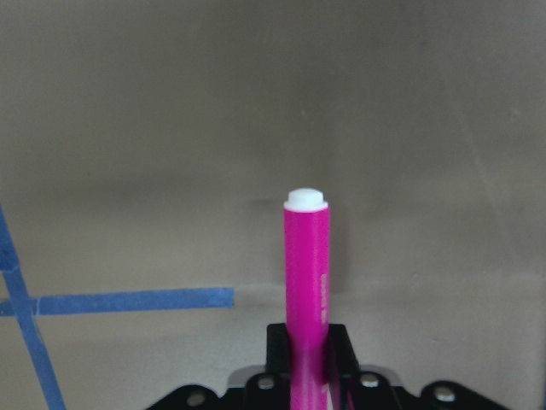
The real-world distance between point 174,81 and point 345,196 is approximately 7.9 centimetres.
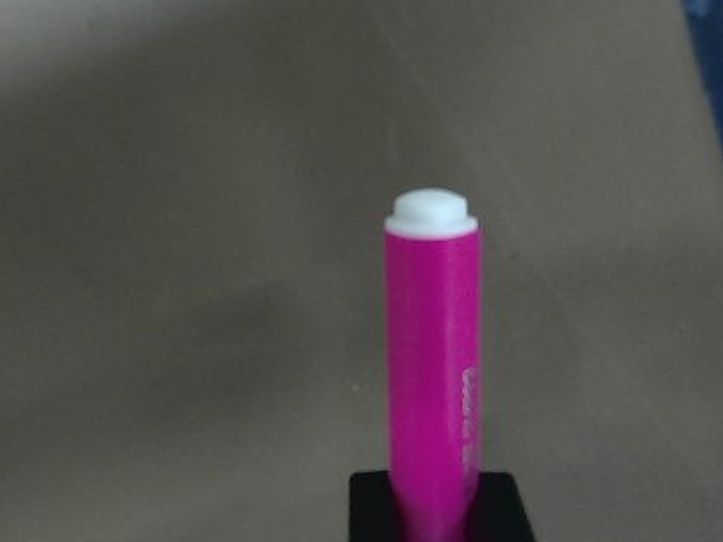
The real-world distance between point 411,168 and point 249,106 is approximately 3.8 centimetres.
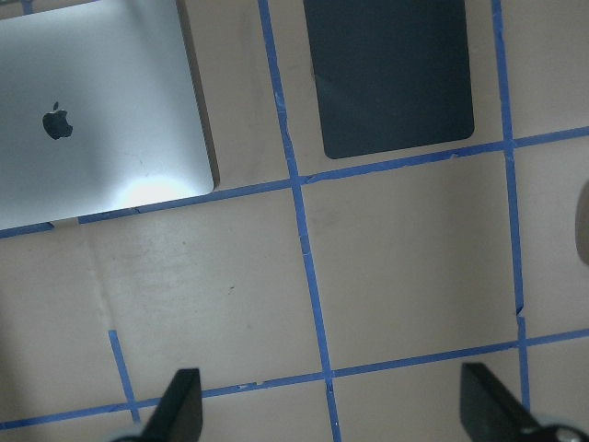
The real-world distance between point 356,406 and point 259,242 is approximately 24.3 centimetres.
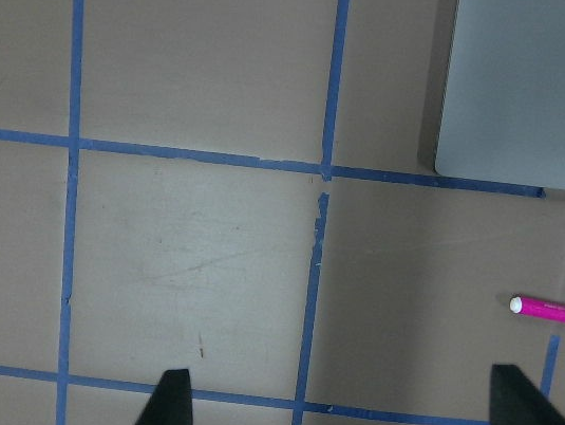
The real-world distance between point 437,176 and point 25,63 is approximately 39.8 centimetres.
